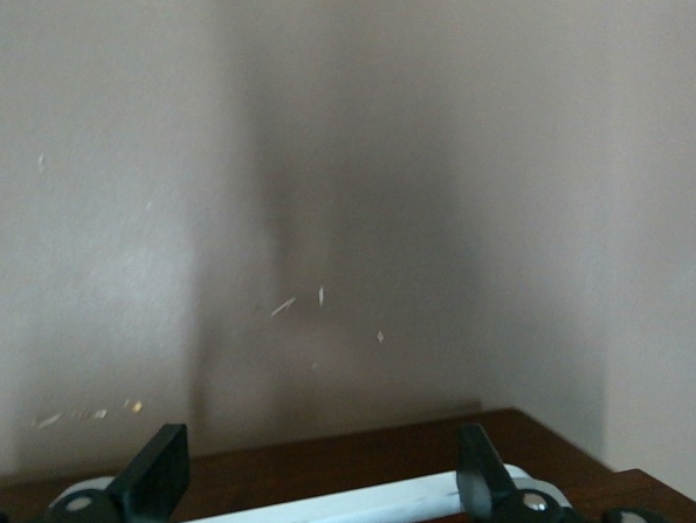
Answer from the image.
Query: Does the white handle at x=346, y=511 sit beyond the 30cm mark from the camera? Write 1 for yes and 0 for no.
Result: 0
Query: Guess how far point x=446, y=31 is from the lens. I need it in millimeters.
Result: The depth is 287mm.
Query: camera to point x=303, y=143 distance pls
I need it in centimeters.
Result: 27.0cm.
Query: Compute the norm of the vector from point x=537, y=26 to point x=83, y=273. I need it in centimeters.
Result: It's about 32.2cm.
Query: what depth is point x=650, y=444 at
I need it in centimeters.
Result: Approximately 35.1cm.
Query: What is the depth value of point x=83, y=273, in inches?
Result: Approximately 9.7in.
